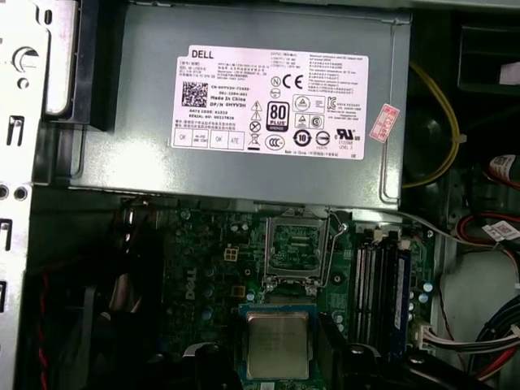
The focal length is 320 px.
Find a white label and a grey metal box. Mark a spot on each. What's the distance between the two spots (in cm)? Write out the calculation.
White label: at (248, 101), depth ≈ 13.0 cm
Grey metal box: at (132, 158), depth ≈ 13.0 cm
Difference across the image ≈ 5.2 cm
Depth difference = 13.0 − 13.0 = 0.0 cm
Distance = √(difference across the image² + depth difference²) = √(5.2² + 0.0²) = 5.2 cm
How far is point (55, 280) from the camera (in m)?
0.132
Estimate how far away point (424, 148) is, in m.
0.282
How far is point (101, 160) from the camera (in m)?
0.129
